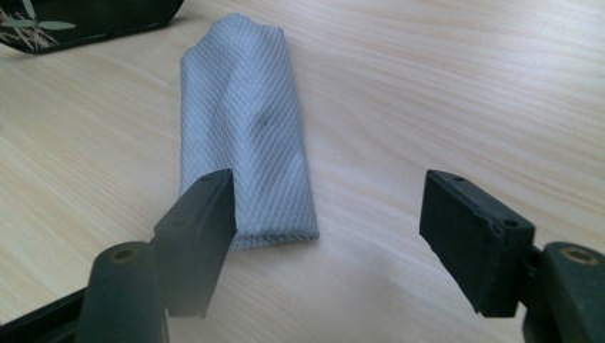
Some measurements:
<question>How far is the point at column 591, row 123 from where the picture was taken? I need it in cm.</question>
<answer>16.8 centimetres, roughly.</answer>
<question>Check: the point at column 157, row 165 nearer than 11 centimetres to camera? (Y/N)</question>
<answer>N</answer>
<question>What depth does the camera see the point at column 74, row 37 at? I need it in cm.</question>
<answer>21.6 centimetres, roughly.</answer>
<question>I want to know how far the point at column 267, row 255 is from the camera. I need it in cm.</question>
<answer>Depth: 14.8 centimetres.</answer>
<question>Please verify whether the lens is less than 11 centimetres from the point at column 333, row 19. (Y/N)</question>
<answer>N</answer>
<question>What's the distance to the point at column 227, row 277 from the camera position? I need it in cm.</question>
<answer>Roughly 14.4 centimetres from the viewpoint.</answer>
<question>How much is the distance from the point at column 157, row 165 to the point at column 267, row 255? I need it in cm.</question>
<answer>About 8.2 centimetres, straight-line.</answer>
